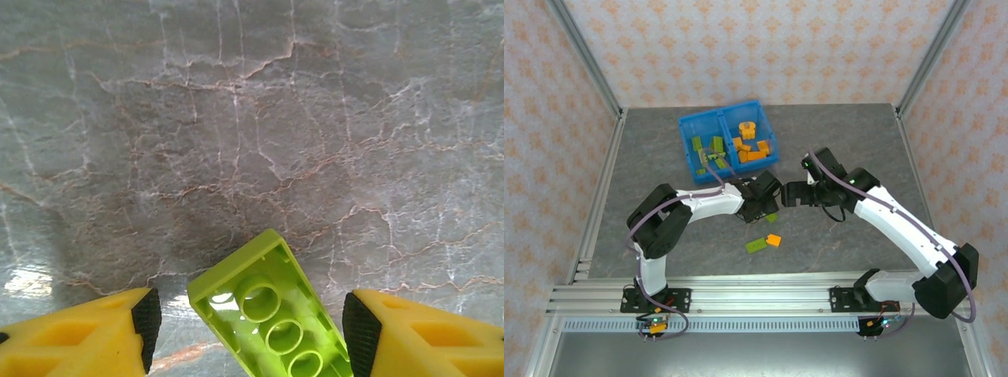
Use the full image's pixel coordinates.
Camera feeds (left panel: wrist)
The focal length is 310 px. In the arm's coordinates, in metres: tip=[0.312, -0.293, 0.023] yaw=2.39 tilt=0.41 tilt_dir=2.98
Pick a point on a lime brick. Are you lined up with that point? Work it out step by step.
Lime brick: pixel (260, 303)
Spot straight below the gripper: (252, 303)
Gap right in the picture ≈ 0.004 m
Gap up in the picture ≈ -0.002 m
Picture right, in the arm's axes = (cos(yaw), sin(yaw)) = (cos(2.39), sin(2.39)) = (-0.731, 0.683)
Picture up, in the arm's axes = (-sin(yaw), cos(yaw)) = (-0.683, -0.731)
Move = gap right × picture right + gap up × picture up = 0.004 × (-0.731, 0.683) + (-0.002) × (-0.683, -0.731) = (-0.002, 0.004) m
Goal = tip + move = (0.312, -0.293) + (-0.002, 0.004) = (0.310, -0.289) m
Distance to move = √((-0.002)² + 0.004²) = 0.004 m
Lined up (within 0.02 m)? 0.004 < 0.02, so yes
